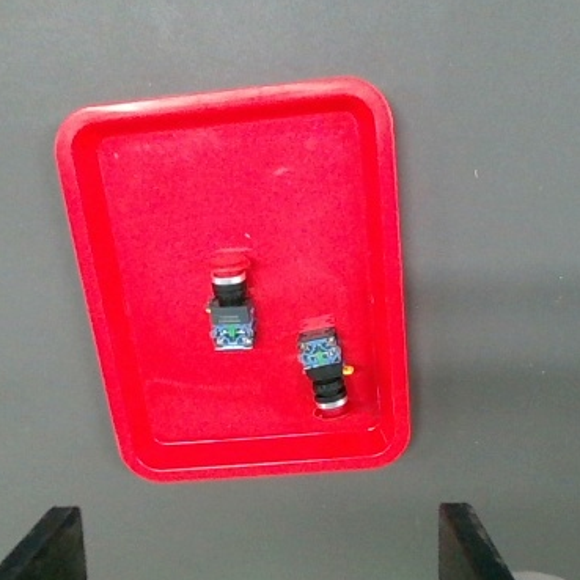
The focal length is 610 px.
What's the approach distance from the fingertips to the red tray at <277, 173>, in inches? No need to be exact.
14
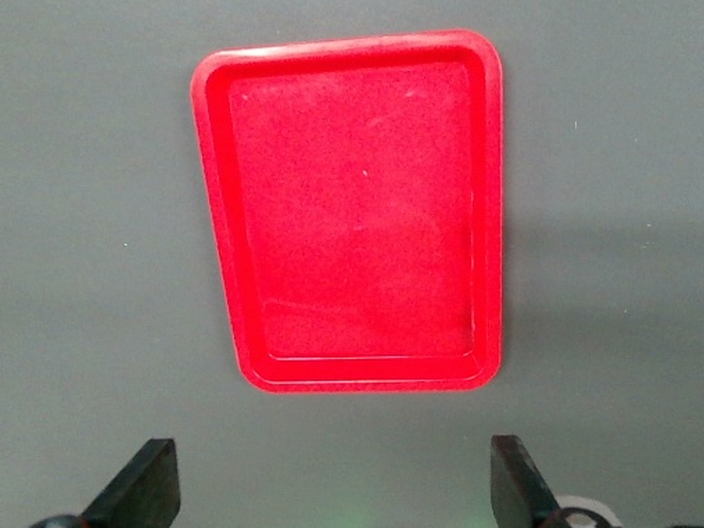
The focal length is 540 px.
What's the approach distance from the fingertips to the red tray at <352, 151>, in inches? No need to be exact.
14
